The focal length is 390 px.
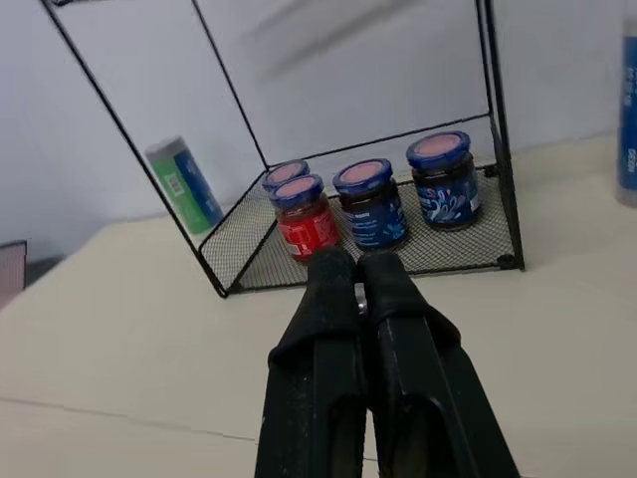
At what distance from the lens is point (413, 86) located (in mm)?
467

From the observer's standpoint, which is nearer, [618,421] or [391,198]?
[618,421]

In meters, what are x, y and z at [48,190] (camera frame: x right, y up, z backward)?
(-0.545, 0.098, -0.783)

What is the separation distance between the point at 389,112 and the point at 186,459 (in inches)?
16.84

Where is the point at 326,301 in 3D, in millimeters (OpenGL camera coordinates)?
(2, -12, -73)

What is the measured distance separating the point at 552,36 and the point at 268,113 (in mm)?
347

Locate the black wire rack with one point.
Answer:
(348, 244)

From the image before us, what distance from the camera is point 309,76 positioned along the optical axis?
0.50 meters

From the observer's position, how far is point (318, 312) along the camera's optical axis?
6.9 centimetres

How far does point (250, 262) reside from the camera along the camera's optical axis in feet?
1.54

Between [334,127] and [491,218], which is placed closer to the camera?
[491,218]

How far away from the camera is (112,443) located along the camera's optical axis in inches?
12.09

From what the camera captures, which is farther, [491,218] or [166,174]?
[166,174]

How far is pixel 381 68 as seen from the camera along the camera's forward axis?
18.43 inches

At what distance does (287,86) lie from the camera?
20.36 inches

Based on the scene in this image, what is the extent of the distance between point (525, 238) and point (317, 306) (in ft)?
1.08

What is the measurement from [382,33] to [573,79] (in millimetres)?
214

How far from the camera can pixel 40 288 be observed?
2.166 feet
